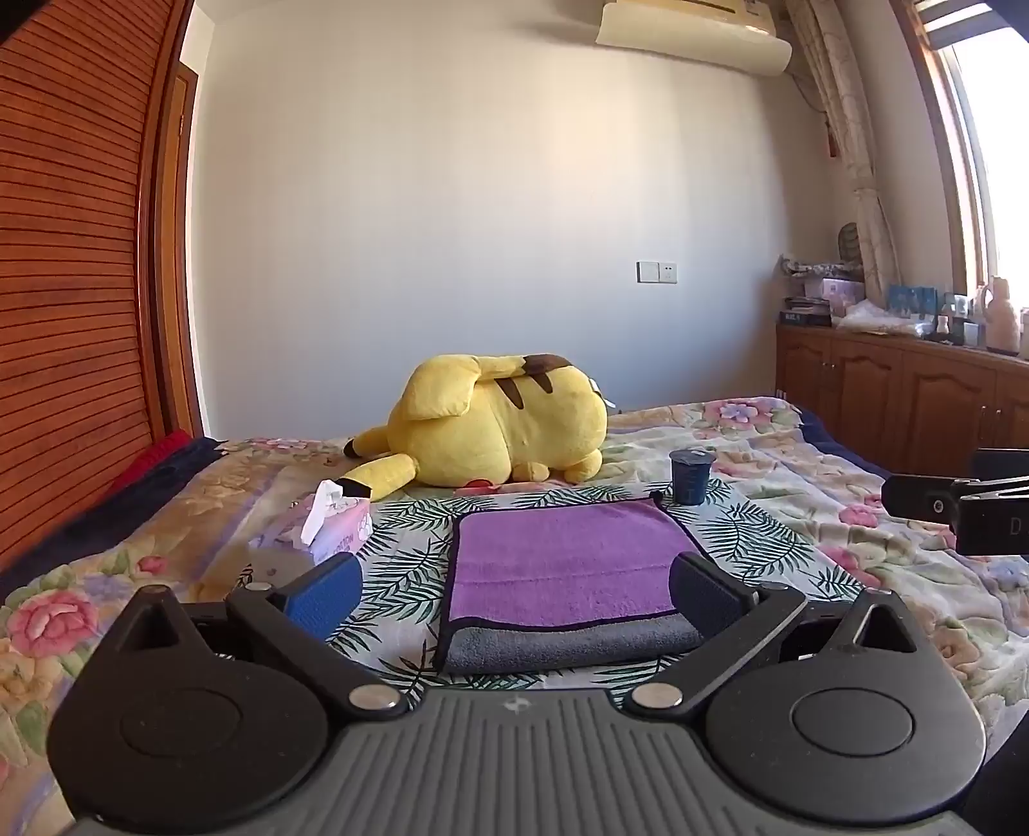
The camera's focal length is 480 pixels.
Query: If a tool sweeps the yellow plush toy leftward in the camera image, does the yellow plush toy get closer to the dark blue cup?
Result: No
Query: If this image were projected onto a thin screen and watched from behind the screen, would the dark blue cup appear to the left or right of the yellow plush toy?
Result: Left
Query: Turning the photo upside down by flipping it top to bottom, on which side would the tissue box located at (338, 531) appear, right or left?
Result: Left
